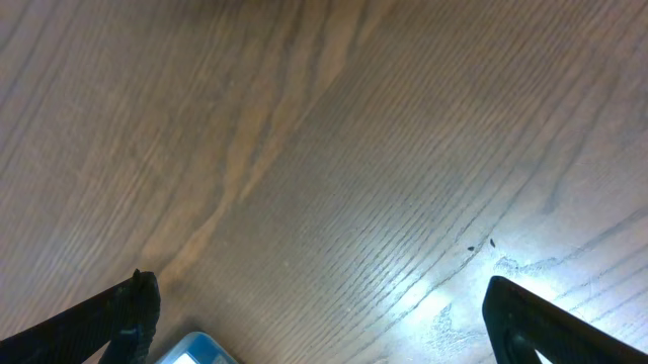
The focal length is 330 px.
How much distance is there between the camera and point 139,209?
291 mm

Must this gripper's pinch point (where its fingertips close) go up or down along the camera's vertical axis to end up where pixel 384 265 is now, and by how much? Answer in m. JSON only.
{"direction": "down", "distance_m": 0.032}

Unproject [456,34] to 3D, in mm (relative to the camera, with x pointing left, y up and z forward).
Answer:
(-89, 96, 215)

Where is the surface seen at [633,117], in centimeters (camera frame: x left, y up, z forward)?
(-19.8, 4.0, 20.6)

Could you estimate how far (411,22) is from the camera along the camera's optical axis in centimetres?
21.8

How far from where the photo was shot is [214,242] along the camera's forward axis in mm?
284

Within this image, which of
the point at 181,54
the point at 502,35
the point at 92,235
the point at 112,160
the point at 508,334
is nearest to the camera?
the point at 508,334

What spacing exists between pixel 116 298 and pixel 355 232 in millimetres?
197

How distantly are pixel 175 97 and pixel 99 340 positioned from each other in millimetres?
226

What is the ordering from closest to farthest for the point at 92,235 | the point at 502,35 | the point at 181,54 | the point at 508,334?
the point at 508,334 < the point at 502,35 < the point at 181,54 < the point at 92,235

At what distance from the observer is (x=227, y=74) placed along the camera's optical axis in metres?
0.249

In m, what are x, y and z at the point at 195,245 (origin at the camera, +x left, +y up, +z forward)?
(0.110, -0.057, 0.289)

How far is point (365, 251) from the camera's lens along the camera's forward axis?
0.260 m

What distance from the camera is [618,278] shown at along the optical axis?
0.229 metres

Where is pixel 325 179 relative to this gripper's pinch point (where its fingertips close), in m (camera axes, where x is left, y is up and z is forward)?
(-0.004, 0.036, 0.158)

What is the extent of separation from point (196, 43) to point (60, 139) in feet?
0.522

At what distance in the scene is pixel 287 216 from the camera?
266 mm

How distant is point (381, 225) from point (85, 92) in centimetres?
27.0

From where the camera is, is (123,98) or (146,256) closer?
(123,98)

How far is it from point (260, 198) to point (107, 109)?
0.495 feet

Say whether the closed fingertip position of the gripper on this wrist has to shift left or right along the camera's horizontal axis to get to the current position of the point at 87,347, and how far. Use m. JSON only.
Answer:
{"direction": "left", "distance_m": 0.048}

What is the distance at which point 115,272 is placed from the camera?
0.312 metres

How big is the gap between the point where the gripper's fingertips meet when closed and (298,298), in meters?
0.198

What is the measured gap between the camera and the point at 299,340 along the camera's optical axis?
290 millimetres

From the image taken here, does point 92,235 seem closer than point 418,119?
No

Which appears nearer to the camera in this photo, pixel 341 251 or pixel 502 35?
pixel 502 35

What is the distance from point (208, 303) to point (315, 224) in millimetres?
132
